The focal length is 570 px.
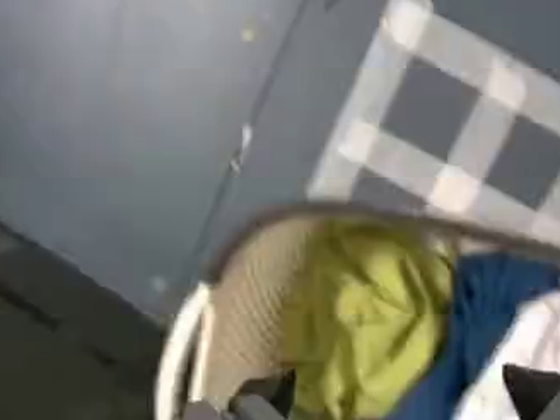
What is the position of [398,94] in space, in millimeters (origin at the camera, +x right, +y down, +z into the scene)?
(121, -116, 566)

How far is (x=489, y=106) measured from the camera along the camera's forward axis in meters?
0.544

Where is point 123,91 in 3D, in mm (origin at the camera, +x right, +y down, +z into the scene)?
(-159, -123, 642)

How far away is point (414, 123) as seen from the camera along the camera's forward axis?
56.6cm

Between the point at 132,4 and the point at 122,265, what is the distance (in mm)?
278

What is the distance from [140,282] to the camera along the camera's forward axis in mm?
672

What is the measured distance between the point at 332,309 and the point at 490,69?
28.2 centimetres

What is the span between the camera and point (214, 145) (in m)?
0.624

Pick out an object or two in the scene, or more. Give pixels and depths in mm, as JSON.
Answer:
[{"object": "basket", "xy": [234, 301], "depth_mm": 439}]

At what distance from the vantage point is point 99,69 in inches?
25.40

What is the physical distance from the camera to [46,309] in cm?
59.4

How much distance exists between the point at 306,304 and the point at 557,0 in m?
0.377

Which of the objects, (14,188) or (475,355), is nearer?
(475,355)

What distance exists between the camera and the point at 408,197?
576 mm

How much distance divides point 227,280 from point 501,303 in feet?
0.887

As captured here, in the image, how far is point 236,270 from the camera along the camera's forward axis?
0.406m
